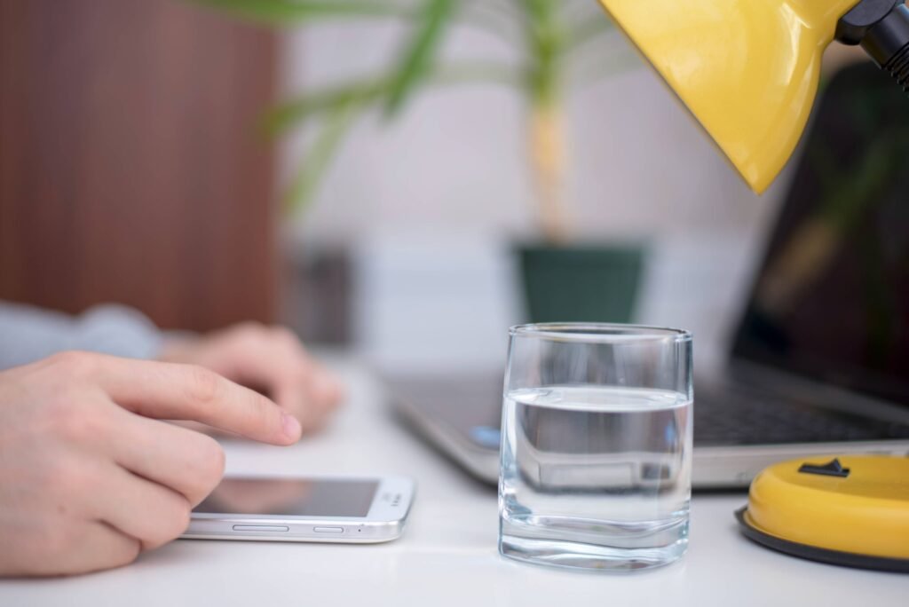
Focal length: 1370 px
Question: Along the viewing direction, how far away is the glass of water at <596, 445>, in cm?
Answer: Roughly 54.7 centimetres.

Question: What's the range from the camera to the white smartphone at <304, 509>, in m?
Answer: Roughly 0.594 metres.

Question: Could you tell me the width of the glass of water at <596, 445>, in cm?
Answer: Roughly 7.5 centimetres.

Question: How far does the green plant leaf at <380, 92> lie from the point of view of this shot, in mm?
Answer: Roughly 1025 millimetres.

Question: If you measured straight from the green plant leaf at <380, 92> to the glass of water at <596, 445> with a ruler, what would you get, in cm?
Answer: Roughly 53.5 centimetres.

